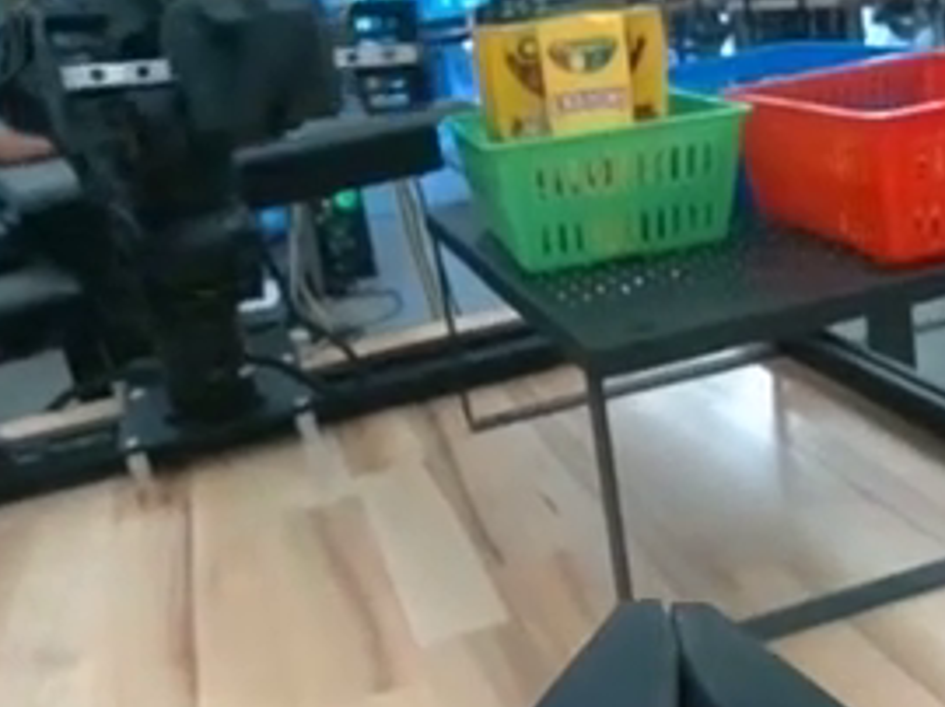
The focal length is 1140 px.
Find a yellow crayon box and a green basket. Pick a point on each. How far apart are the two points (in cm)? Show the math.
Yellow crayon box: pixel (579, 40), depth ≈ 46.1 cm
Green basket: pixel (596, 197), depth ≈ 46.3 cm
Difference across the image ≈ 6.4 cm
Depth difference = 46.3 − 46.1 = 0.2 cm
Total distance = √(difference across the image² + depth difference²) = √(6.4² + 0.2²) = 6.4 cm
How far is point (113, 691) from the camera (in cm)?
48.4
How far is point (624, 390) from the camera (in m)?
0.731
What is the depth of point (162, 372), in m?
0.753
